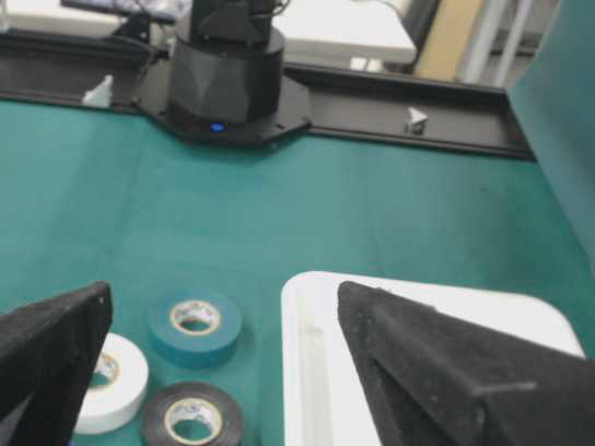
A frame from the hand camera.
- Judging by the image, how wide do you think the blue roll at 195,325 is? A rough figure will do. Write numbers in words.
- sixty-five millimetres
- Range to the blue roll at 195,325? A rough figure will do. Write numbers in words.
- five hundred twenty-eight millimetres
